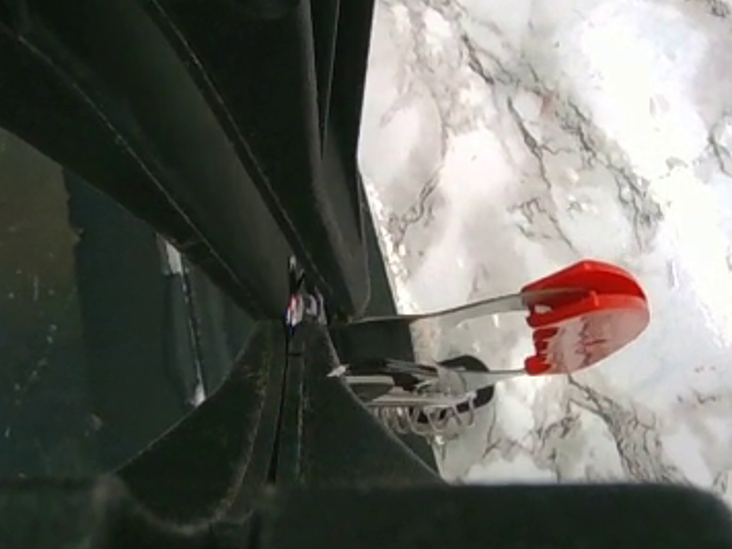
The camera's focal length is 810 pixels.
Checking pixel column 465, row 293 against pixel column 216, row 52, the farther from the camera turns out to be pixel column 465, row 293.
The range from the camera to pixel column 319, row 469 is 8.2cm.
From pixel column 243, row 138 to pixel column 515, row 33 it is 29.2cm.
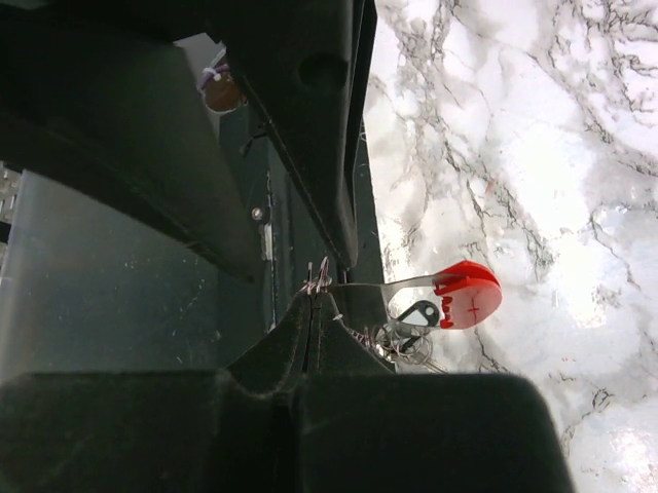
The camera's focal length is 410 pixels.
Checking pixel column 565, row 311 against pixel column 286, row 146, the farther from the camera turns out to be pixel column 565, row 311.
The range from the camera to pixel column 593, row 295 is 25.3cm.
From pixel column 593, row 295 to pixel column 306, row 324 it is 22.4cm.
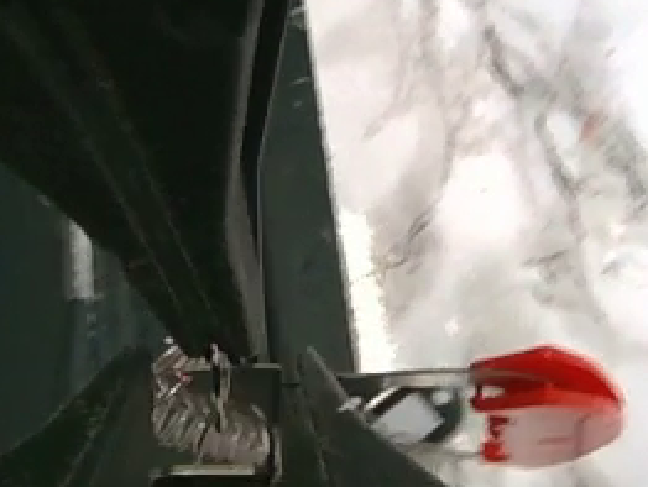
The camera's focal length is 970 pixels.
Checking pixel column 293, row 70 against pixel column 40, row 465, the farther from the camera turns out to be pixel column 293, row 70.
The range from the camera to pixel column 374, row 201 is 34.8cm.
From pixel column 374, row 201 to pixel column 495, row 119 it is 5.1cm.
